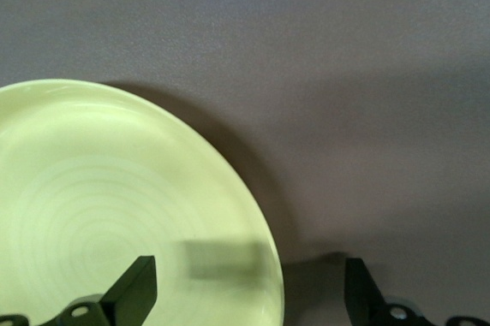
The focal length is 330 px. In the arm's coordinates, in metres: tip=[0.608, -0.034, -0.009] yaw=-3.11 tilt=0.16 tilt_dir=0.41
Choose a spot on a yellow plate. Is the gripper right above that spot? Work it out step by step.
Yellow plate: pixel (109, 181)
Going straight down, the gripper lands at: (254, 267)
Offset right in the image ≈ -0.067 m
Offset up in the image ≈ 0.045 m
Image right, in the arm's axes = (cos(yaw), sin(yaw)) = (cos(-3.11), sin(-3.11)) = (-1.000, -0.032)
Image up, in the arm's axes = (-sin(yaw), cos(yaw)) = (0.032, -1.000)
Move = offset right · image right + offset up · image up = -0.067 · (-1.000, -0.032) + 0.045 · (0.032, -1.000) = (0.068, -0.043) m
New position = tip + move = (0.608, -0.034) + (0.068, -0.043) = (0.676, -0.077) m
Length of the move = √(0.068² + (-0.043)²) = 0.080 m
Lined up (within 0.02 m)? 0.080 ≥ 0.02, so no
